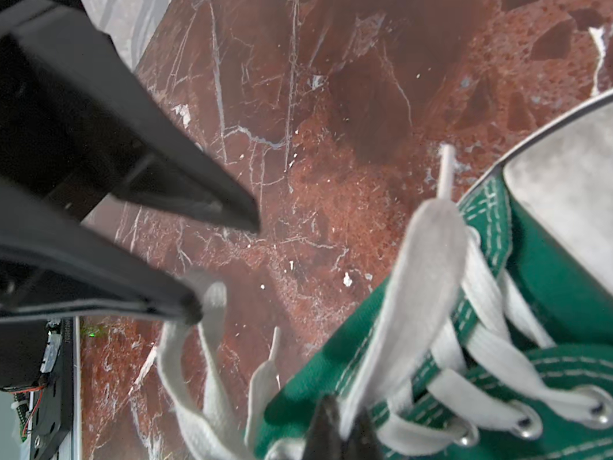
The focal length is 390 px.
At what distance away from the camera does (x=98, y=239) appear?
97 mm

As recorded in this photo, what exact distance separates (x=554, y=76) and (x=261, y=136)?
0.612 feet

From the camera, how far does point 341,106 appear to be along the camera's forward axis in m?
0.221

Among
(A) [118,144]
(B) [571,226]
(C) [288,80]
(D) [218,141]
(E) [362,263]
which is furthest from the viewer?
(D) [218,141]

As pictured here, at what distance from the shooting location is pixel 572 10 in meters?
0.137

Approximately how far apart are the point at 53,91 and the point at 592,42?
0.183 m

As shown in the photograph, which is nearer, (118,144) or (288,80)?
(118,144)

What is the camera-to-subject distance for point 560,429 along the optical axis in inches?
3.59

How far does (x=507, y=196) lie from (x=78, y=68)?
0.409 ft

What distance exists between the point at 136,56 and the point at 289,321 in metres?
0.541

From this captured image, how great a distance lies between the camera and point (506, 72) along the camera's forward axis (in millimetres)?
152

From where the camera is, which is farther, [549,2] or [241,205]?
[549,2]

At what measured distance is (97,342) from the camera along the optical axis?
1.294 ft

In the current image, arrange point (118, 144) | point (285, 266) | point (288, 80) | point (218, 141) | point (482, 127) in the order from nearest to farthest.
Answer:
point (118, 144)
point (482, 127)
point (285, 266)
point (288, 80)
point (218, 141)

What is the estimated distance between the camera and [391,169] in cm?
18.6

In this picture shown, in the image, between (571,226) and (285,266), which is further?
(285,266)

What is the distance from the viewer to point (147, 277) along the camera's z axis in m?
0.097

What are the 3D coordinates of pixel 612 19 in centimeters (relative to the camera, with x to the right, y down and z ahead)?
(11.1, -7.1, 12.7)

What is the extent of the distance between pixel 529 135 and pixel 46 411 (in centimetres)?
47.4

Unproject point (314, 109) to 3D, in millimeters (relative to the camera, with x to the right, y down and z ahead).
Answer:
(5, -71, 239)

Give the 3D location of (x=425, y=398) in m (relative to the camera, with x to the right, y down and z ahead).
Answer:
(0.032, 0.041, 0.106)

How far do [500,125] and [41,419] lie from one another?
0.477 metres

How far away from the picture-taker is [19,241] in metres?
0.092
